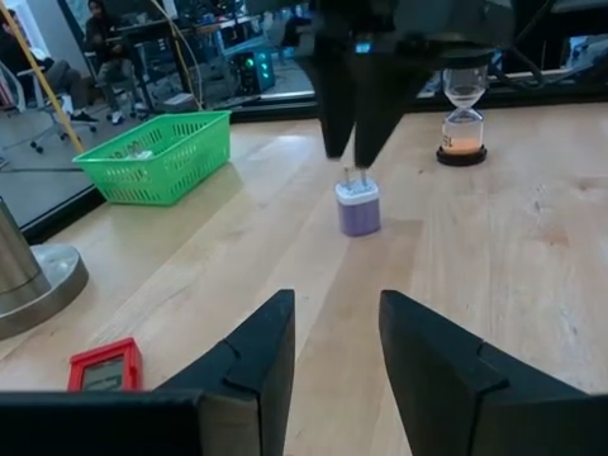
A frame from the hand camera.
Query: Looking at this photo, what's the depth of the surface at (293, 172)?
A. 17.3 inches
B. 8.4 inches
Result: A
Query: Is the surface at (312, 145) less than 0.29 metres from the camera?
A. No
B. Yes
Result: A
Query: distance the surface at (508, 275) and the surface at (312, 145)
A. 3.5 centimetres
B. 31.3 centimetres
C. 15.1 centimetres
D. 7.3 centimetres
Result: B
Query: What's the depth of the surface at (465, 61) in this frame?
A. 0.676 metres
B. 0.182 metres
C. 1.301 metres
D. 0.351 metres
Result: D
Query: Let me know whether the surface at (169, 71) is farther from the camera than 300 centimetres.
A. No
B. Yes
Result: B
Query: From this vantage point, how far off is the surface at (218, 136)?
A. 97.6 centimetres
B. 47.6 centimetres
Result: B
